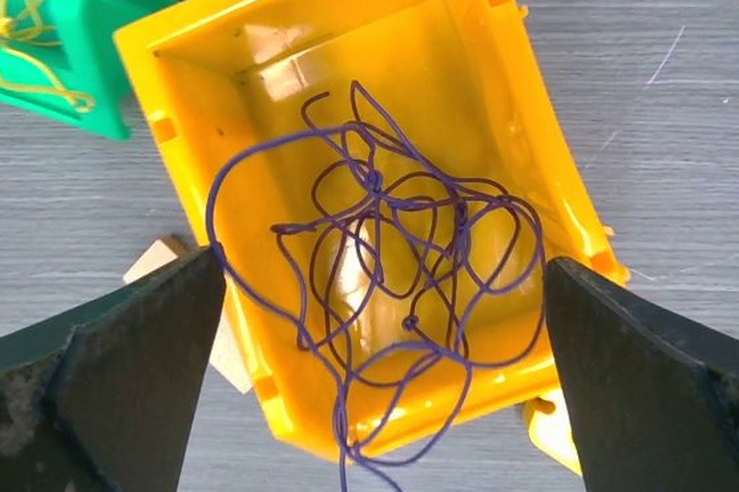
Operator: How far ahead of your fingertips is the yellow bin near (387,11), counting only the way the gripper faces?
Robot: About 13.0 cm.
